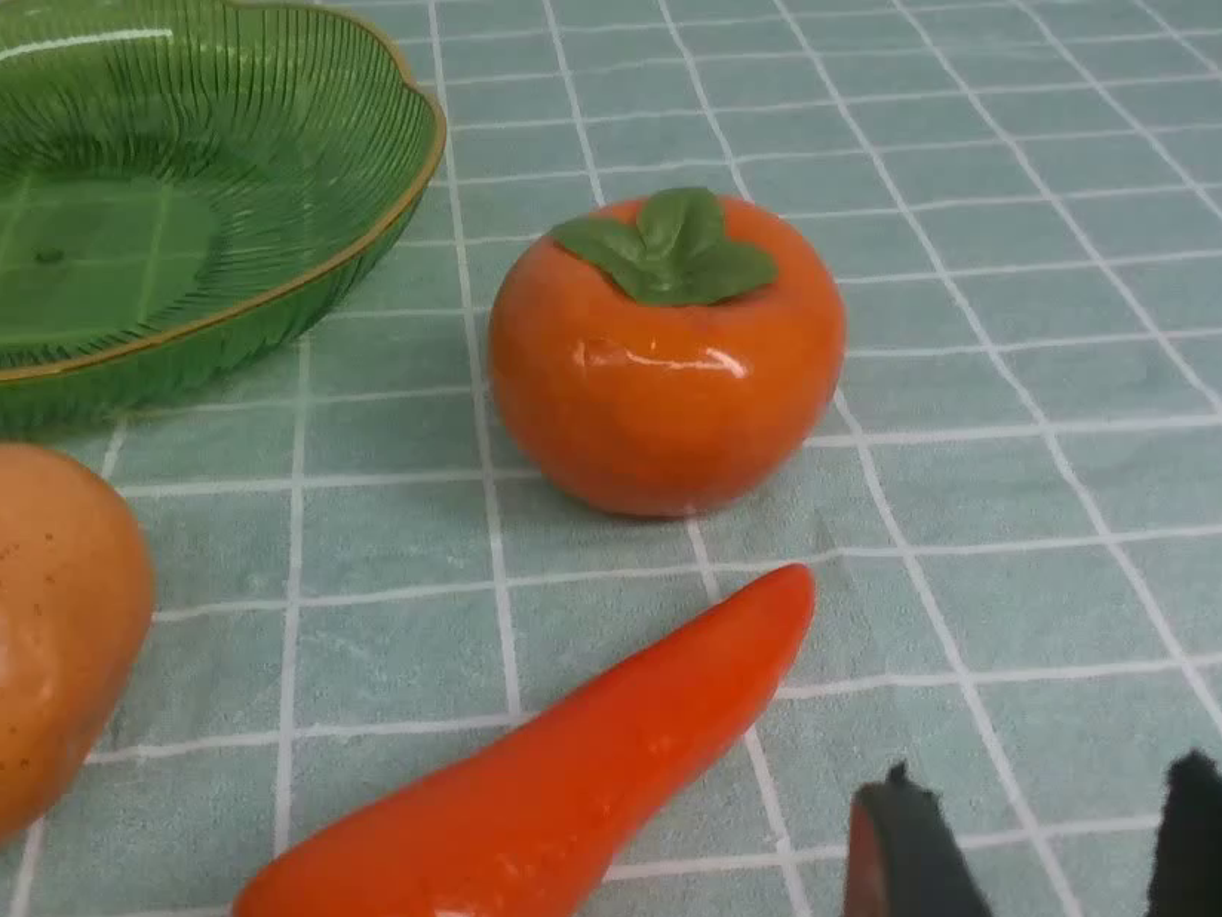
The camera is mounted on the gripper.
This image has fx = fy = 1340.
- The pepper at x=522, y=813 and the persimmon at x=665, y=364: which of them is farther from the lens?
- The persimmon
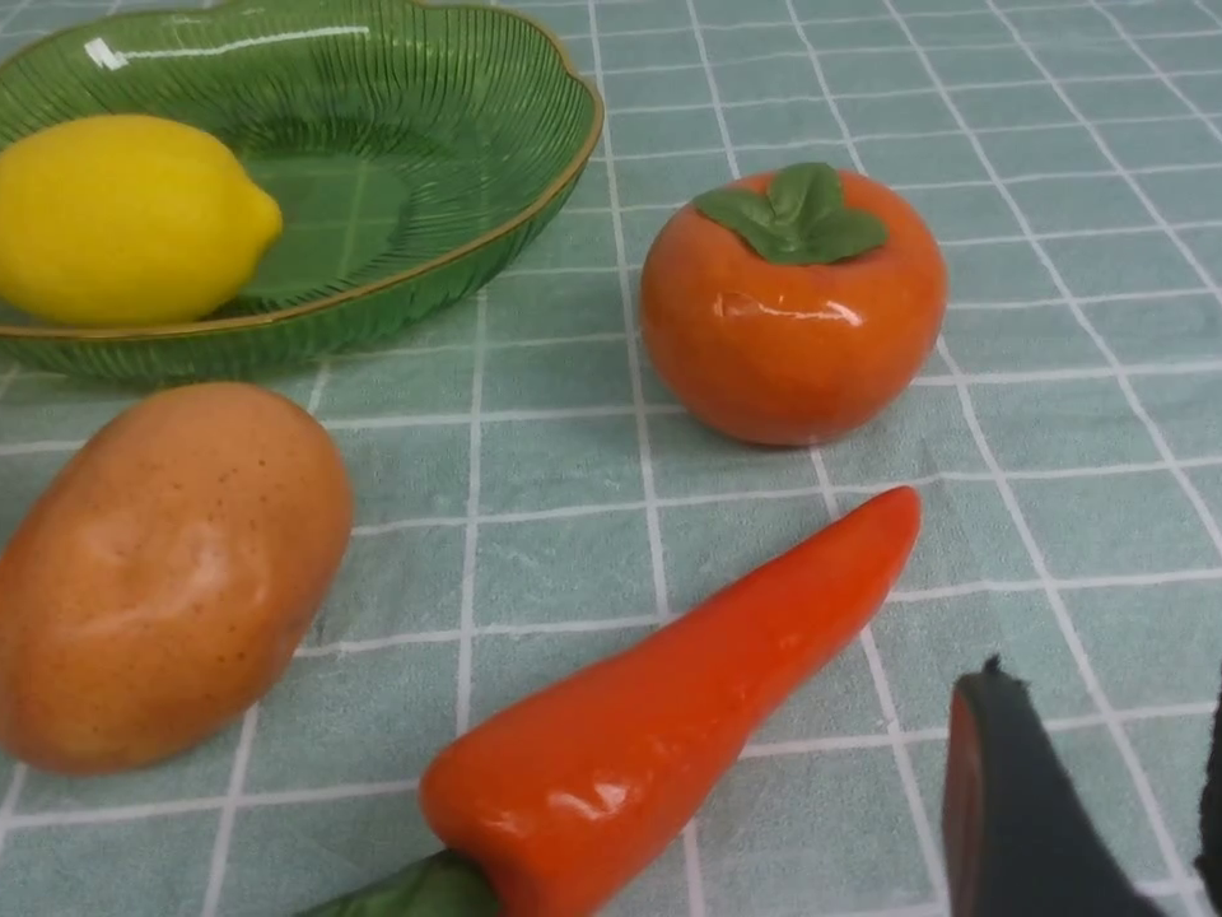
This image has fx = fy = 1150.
- The orange-red persimmon at x=792, y=320 and the glossy red pepper at x=671, y=688: which of them is farther from the lens?
- The orange-red persimmon
